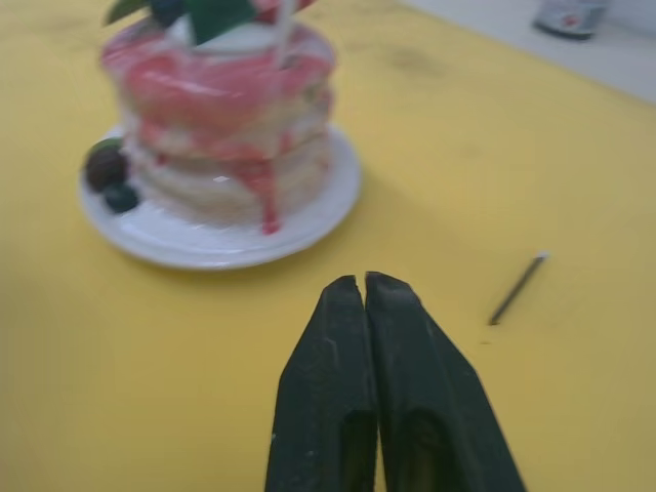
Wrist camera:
1. What's the straight distance from pixel x=270, y=250 over to pixel x=100, y=181? (in cm) Answer in a sentence.
The actual distance between pixel x=270, y=250 and pixel x=100, y=181 is close to 7.5 cm.
2. Say the depth of pixel x=174, y=280. (in cm) Answer in a sentence.
In camera coordinates, pixel x=174, y=280 has a depth of 15.9 cm.
3. Can you tell how far pixel x=270, y=250 is from the camera? (in cm) Answer in a sentence.
The z-distance from the camera to pixel x=270, y=250 is 15.3 cm.
4. farther from camera: pixel x=189, y=190 or pixel x=417, y=200? Answer in a sentence.
In this photo, of pixel x=189, y=190 and pixel x=417, y=200, the more distant one is pixel x=417, y=200.
5. Quick check: how far is pixel x=559, y=297 from pixel x=519, y=292? (in cm) Tell me briefly.
Straight-line distance, pixel x=559, y=297 to pixel x=519, y=292: 1.7 cm.
